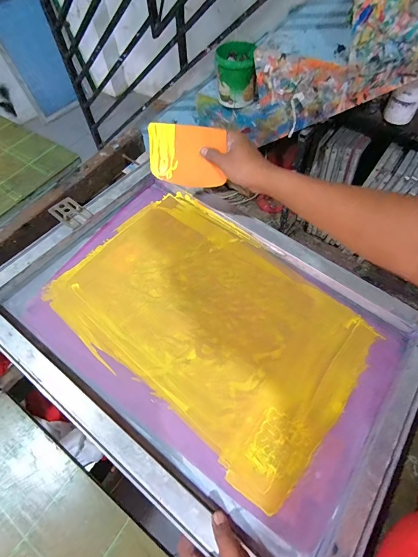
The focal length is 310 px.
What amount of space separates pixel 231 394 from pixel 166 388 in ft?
0.324

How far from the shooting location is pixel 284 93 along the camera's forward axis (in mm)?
1056

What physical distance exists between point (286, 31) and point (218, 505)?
1.284 meters

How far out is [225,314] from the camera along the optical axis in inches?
21.10

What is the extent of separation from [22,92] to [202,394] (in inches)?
105.05

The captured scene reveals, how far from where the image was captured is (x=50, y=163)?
804mm

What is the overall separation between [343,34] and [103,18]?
198.3cm

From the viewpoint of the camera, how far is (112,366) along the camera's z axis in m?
0.481

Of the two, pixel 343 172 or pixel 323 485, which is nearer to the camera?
pixel 323 485

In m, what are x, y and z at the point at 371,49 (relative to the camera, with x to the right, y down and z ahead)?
(0.440, -0.623, 0.839)

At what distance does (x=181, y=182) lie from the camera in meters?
0.551

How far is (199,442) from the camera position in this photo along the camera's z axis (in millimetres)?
432

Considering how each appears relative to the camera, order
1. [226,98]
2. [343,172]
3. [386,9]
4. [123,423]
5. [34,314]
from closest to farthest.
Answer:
[123,423] < [34,314] < [386,9] < [226,98] < [343,172]

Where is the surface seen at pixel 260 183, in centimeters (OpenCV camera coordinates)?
(7.3, -13.5, 44.2)

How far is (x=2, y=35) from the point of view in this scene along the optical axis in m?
1.995

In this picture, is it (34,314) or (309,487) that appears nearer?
(309,487)

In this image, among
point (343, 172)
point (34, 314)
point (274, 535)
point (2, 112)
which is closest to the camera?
point (274, 535)

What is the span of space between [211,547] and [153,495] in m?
0.087

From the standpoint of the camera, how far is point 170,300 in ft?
1.788

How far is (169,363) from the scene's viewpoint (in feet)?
1.595

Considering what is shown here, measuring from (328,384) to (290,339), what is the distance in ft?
0.284

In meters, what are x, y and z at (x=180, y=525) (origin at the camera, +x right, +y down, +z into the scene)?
(-0.034, 0.294, 0.368)

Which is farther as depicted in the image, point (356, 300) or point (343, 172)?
point (343, 172)
